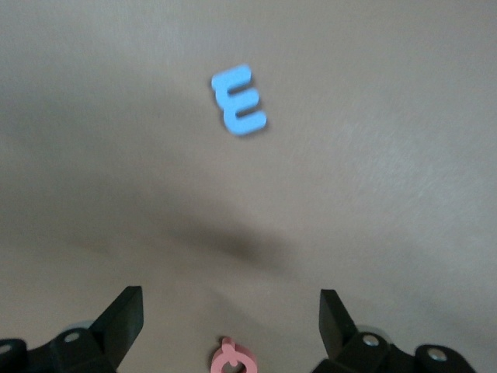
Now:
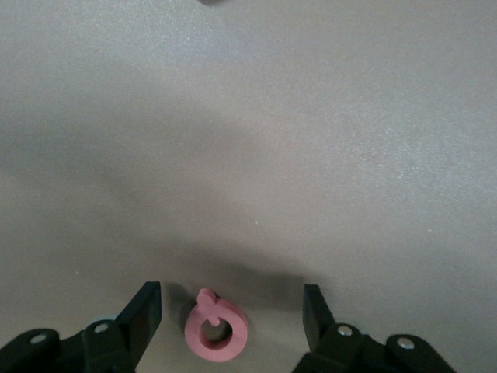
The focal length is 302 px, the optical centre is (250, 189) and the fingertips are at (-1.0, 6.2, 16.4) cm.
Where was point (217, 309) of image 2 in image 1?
[235, 353]
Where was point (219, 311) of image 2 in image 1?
[237, 354]
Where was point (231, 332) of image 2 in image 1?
[244, 369]
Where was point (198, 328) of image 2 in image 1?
[221, 367]
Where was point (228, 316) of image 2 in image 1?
[244, 359]
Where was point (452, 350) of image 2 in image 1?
out of view
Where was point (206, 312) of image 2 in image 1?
[226, 356]
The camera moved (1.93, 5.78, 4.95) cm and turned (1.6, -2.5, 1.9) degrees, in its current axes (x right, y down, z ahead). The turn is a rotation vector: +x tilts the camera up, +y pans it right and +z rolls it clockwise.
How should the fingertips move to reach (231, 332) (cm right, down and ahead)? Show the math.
Same point in image 1: (244, 369)
Lens distortion: small
Corrected for the turn = (244, 369) rotated by (-1.6, 2.5, -1.9) degrees = (263, 381)
Disparity in y = 381 - 332 = 49 px
Pixels from centre = 381 - 189 = 192 px
Depth = (focal length * move down - pixels from centre * move ahead) / disparity = (302 * 5.78 - 192 * 4.95) / 49 = (1745.56 - 950.4) / 49 = 795.16 / 49 = 16.2 cm
Right of the camera = (x - centre x) * depth / focal length = (231 - 250) * 16.2 / 302 = -1.0 cm
Down from the camera = (y - centre y) * depth / focal length = (332 - 189) * 16.2 / 302 = 7.7 cm
Offset = (right, down, depth) - fingertips = (-1.0, 7.7, 16.2) - (-1.0, 6.2, 16.4) = (0.0, 1.5, -0.2) cm
Between the fingers? maybe
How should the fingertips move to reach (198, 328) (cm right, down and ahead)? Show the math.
Same point in image 1: (221, 367)
Lens distortion: small
Corrected for the turn = (221, 367) rotated by (-1.6, 2.5, -1.9) degrees = (240, 379)
Disparity in y = 379 - 328 = 51 px
Pixels from centre = 379 - 189 = 190 px
Depth = (focal length * move down - pixels from centre * move ahead) / disparity = (302 * 5.78 - 190 * 4.95) / 51 = (1745.56 - 940.5) / 51 = 805.06 / 51 = 15.8 cm
Right of the camera = (x - centre x) * depth / focal length = (198 - 250) * 15.8 / 302 = -2.7 cm
Down from the camera = (y - centre y) * depth / focal length = (328 - 189) * 15.8 / 302 = 7.3 cm
Offset = (right, down, depth) - fingertips = (-2.7, 7.3, 15.8) - (-1.0, 6.2, 16.4) = (-1.7, 1.1, -0.6) cm
Between the fingers? maybe
